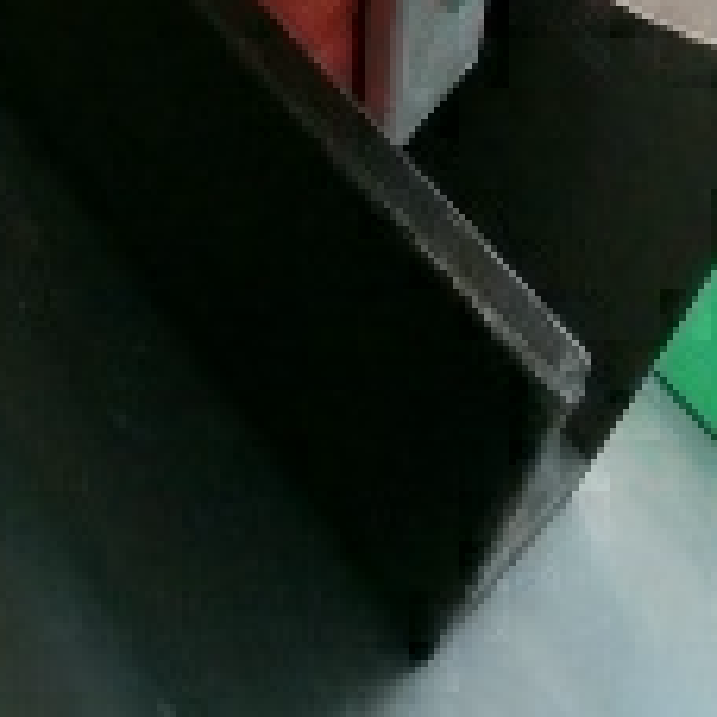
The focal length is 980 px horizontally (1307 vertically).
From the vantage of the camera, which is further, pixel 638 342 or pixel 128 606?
pixel 638 342

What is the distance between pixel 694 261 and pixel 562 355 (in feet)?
0.318

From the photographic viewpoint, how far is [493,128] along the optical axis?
184 mm

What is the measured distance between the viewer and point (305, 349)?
0.107 meters

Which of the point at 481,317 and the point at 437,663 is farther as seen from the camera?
the point at 437,663

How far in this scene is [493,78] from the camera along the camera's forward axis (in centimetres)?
18.4

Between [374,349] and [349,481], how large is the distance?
19 mm

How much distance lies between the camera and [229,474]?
0.117 meters

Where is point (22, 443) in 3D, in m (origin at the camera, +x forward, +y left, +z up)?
(0.096, 0.033, -0.006)

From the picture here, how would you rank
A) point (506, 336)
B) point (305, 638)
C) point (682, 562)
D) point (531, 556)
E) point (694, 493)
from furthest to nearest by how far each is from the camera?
point (694, 493)
point (682, 562)
point (531, 556)
point (305, 638)
point (506, 336)

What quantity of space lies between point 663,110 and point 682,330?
0.475 feet

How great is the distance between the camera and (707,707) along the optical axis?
16.6 cm

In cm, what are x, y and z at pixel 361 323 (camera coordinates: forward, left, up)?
(9.8, 0.0, 0.3)

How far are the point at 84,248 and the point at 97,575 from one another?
0.046m

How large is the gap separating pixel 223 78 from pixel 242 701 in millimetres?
45

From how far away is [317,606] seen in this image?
11.1 cm

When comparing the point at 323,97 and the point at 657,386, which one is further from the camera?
the point at 657,386

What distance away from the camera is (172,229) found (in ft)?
0.385

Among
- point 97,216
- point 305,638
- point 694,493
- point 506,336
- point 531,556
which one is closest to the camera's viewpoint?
point 506,336

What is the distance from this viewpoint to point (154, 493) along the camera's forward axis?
10.5cm

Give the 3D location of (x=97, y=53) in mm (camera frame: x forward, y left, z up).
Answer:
(113, 31, 27)

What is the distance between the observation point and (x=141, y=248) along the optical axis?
0.126m
